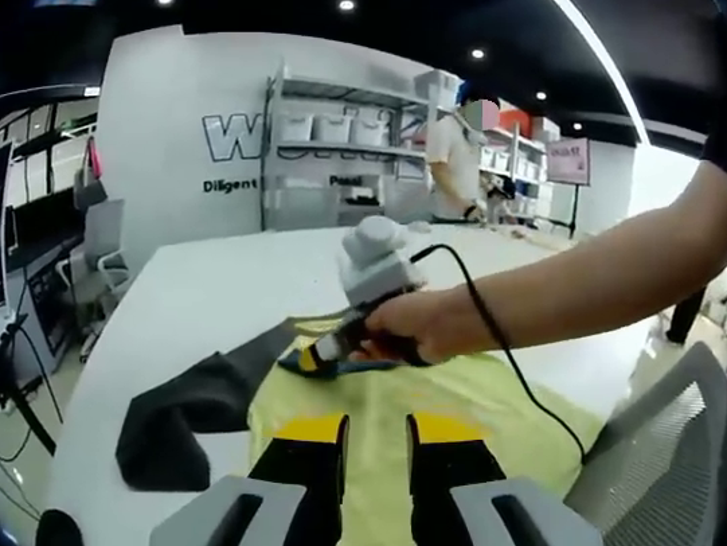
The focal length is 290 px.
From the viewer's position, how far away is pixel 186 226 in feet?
7.566

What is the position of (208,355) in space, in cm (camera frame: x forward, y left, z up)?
(35.8, 22.6, -11.6)

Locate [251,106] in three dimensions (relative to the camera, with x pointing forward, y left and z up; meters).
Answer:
(2.270, 1.085, 1.611)

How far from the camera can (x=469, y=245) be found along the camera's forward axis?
1107 mm

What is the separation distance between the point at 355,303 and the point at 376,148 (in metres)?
2.407

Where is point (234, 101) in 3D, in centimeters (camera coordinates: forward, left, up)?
(216.7, 124.1, 164.8)

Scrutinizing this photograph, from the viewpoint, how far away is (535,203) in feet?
13.282

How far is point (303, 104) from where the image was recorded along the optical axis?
8.159 feet

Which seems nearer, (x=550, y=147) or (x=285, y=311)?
(x=285, y=311)

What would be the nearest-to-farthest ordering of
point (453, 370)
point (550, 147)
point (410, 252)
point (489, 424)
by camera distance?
1. point (489, 424)
2. point (453, 370)
3. point (410, 252)
4. point (550, 147)

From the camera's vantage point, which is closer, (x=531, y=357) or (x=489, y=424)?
(x=489, y=424)

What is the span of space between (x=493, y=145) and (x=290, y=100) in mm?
2880

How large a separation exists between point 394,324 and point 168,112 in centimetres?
287.7

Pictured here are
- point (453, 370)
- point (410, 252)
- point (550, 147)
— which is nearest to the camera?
point (453, 370)

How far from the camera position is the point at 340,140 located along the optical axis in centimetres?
225.0

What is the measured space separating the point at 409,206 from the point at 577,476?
268.2cm

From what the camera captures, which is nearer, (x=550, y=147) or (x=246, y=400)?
(x=246, y=400)

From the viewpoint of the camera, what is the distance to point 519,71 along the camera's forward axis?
289.4cm

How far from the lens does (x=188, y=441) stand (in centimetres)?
20.4

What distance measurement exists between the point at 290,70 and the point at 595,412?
323.9cm

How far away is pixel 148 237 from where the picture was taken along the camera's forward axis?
6.943ft

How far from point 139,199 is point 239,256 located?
6.997 feet

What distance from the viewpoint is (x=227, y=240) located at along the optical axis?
101.8cm
